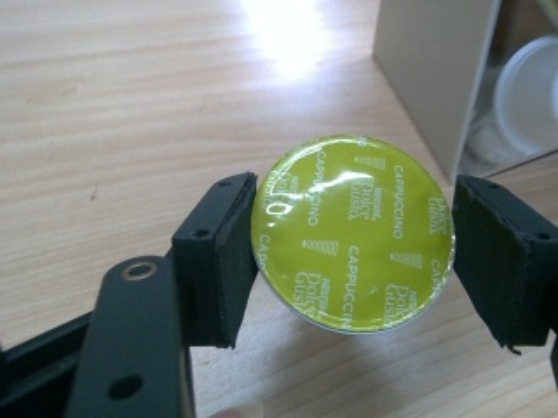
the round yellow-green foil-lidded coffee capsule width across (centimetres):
4.7
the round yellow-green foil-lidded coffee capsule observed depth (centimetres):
8.6
